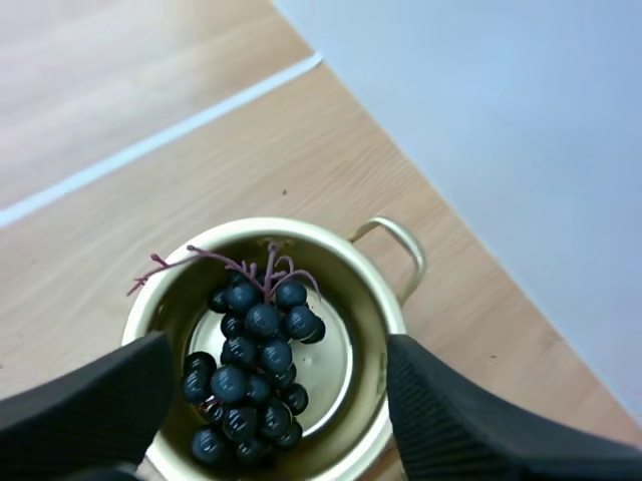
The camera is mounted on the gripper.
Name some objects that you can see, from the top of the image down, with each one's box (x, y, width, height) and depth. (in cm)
metal pot: [122, 217, 304, 264], 23.5 cm
dark grape bunch: [182, 256, 143, 211], 22.1 cm

